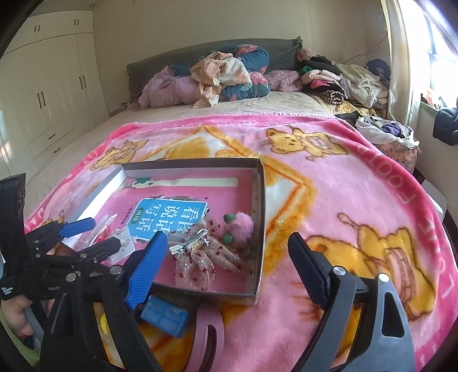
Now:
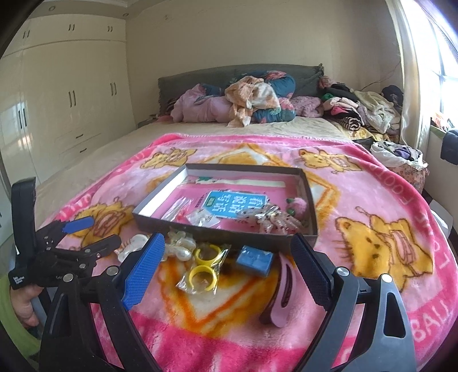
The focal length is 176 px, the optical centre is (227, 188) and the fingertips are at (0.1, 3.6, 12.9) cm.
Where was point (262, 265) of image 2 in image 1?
[171, 326]
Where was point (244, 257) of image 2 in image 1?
[149, 312]
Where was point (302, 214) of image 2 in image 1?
[245, 242]
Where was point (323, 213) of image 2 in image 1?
[286, 231]
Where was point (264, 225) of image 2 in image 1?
[181, 265]
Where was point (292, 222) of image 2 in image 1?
[225, 258]
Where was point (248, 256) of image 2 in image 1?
[155, 311]
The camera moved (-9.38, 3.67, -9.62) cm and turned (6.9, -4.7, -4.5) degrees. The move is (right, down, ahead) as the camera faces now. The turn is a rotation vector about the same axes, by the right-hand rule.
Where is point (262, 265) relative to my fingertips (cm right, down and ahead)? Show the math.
Match in image 1: (171, 326)
Lens distortion: too large to triangulate
Estimated depth: about 19.8 cm
Right of the camera: about 4.3 cm
Down from the camera: about 9.5 cm
From the fingertips = (right, down, depth) - fingertips = (4.3, 9.5, 19.8) - (0.1, 3.6, 12.9) = (4.2, 5.9, 6.9) cm
Between the fingers? no
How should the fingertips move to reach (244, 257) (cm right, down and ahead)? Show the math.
Match in image 1: (149, 312)
Lens distortion: too large to triangulate
Estimated depth: about 20.9 cm
Right of the camera: about 2.2 cm
Down from the camera: about 8.8 cm
From the fingertips = (right, down, depth) - fingertips = (2.2, 8.8, 20.9) - (0.1, 3.6, 12.9) = (2.1, 5.2, 8.0) cm
Between the fingers? no
